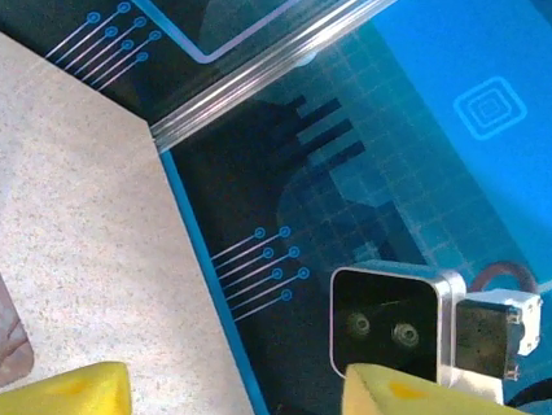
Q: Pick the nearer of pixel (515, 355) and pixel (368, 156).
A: Pixel (515, 355) is closest.
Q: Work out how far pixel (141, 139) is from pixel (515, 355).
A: It comes to 29.0 in.
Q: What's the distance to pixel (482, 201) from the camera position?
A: 28.3 in or so.
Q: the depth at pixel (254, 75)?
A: Roughly 34.6 in from the viewpoint.
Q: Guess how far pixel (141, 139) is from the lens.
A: Close to 32.5 in.
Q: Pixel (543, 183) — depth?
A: 27.4 in.
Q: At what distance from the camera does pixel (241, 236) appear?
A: It's roughly 33.4 in from the lens.
